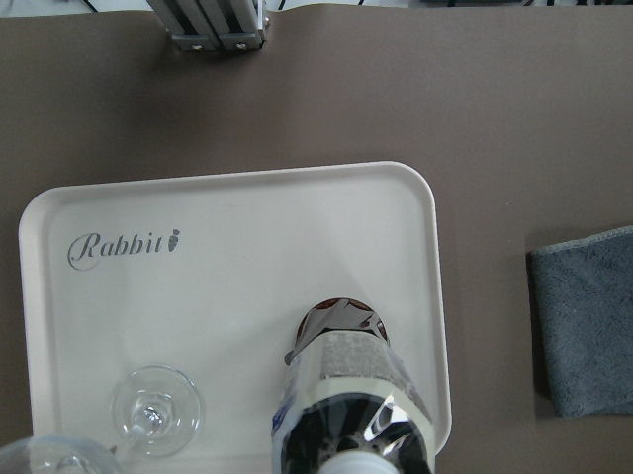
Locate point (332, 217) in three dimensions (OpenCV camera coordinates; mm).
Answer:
(11, -13, 341)

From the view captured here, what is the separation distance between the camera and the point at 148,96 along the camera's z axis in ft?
1.142

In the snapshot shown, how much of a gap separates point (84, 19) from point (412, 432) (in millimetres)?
368

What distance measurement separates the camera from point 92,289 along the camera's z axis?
347 millimetres

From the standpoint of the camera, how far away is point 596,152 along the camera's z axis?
13.21 inches

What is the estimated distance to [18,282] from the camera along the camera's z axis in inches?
13.76

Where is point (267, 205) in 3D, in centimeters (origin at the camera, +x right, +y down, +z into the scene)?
(-3.8, -2.2, 34.3)

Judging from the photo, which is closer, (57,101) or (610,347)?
(610,347)

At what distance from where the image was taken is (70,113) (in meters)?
0.350

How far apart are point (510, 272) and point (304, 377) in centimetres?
20.0

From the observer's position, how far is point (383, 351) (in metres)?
0.237

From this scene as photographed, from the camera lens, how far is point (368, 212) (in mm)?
340

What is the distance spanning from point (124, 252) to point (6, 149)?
123mm

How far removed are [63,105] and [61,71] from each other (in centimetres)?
2.6

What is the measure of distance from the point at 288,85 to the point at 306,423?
0.818 feet

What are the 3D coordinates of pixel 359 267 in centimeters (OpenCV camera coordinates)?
(3.1, 2.4, 34.0)

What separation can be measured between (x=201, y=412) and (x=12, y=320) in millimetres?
162

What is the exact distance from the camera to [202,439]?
342mm

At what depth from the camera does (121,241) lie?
347 mm

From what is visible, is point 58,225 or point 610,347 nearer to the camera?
point 610,347
